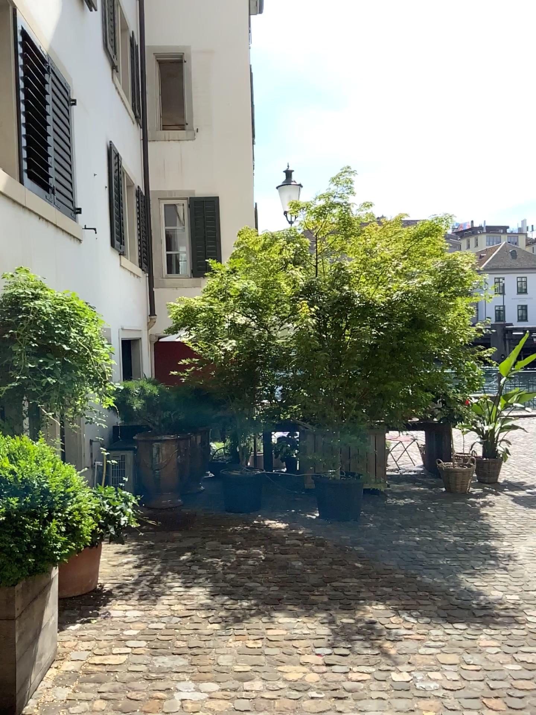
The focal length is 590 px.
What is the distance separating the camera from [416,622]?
133 inches

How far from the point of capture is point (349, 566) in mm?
4344

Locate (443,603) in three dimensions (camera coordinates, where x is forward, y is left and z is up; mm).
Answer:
(3658, -1075, -1524)

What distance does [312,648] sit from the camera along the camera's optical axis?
3070mm

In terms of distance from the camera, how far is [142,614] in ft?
11.4

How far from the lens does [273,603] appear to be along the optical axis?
12.0 feet

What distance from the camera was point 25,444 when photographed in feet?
8.85

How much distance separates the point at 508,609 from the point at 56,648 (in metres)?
2.61

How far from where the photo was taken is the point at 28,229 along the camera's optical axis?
4.73 meters

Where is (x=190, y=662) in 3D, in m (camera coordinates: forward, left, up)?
(2.92, 0.39, -1.50)

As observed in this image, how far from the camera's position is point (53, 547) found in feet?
8.43

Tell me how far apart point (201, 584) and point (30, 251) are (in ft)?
9.43

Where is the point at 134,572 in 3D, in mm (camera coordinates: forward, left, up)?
(4219, 959, -1540)

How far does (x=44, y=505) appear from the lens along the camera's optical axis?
2.55 meters
